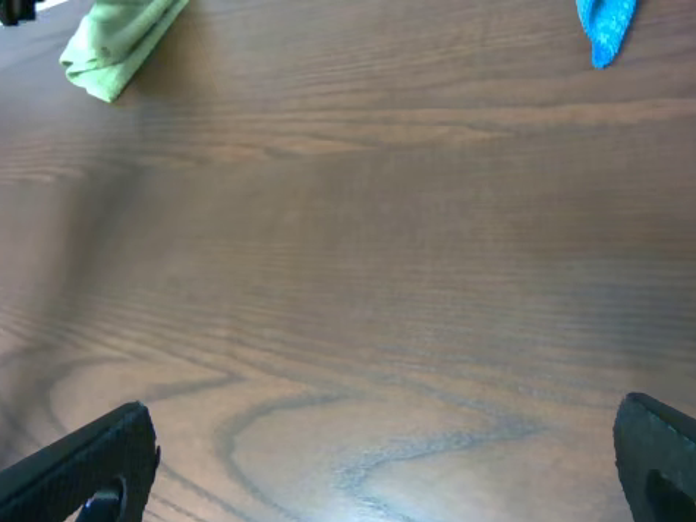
The side-to-side move that centers the gripper on the blue cloth at x=601, y=22 is 14.1 centimetres to the right.
Along the tool axis, the blue cloth at x=601, y=22 sits beyond the tool tip by 26.2 centimetres.
For the jaws to point directly at the blue cloth at x=601, y=22, the camera frame direction is up.
